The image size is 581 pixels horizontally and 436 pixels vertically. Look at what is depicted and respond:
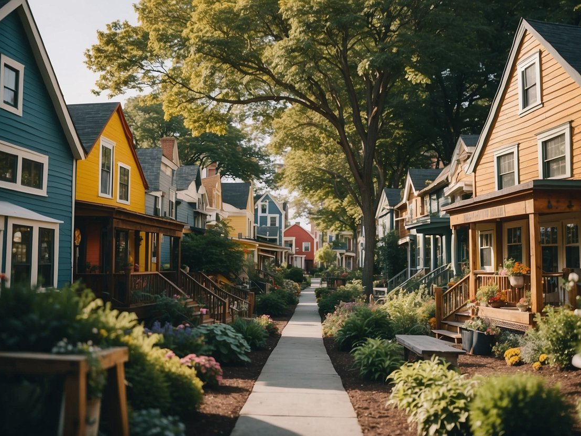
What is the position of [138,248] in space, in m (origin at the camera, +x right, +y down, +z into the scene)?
(-5.95, 1.18, 20.90)

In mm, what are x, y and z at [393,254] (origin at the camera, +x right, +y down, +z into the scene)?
(6785, 2428, 34966)

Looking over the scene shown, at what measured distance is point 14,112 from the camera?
12329 millimetres

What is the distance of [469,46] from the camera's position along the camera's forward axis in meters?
26.5

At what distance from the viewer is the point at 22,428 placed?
452 centimetres

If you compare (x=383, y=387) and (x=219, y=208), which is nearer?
(x=383, y=387)

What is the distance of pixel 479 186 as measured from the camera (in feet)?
59.9

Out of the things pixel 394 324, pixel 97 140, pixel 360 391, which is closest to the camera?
pixel 360 391

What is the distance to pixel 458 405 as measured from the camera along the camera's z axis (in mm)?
6104

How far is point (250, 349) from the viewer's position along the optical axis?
12825 mm

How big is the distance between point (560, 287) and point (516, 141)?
5.18m

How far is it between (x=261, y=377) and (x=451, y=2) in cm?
1626

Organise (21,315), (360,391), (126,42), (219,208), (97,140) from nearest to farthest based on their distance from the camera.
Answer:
(21,315)
(360,391)
(97,140)
(126,42)
(219,208)

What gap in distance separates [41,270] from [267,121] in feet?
49.6

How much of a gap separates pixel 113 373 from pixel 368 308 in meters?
10.7

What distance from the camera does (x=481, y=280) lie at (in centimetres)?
1511

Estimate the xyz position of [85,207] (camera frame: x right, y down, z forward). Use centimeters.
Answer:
(-565, -30, 1468)

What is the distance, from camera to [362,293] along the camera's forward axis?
24343 millimetres

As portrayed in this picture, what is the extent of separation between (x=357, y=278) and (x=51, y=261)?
24.3m

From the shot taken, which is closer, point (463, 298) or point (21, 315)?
point (21, 315)

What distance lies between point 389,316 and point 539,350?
468cm

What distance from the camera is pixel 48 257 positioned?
528 inches

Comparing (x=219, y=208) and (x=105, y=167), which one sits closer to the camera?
(x=105, y=167)
